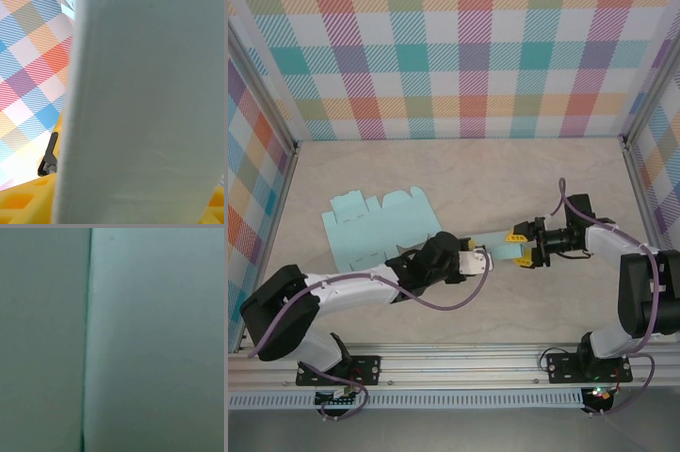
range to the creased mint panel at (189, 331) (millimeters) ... 62
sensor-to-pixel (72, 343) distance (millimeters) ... 64
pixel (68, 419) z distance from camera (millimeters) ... 64
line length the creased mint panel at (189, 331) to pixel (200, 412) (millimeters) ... 13
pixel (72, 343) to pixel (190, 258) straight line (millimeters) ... 23
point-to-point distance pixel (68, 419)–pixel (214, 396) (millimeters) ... 23
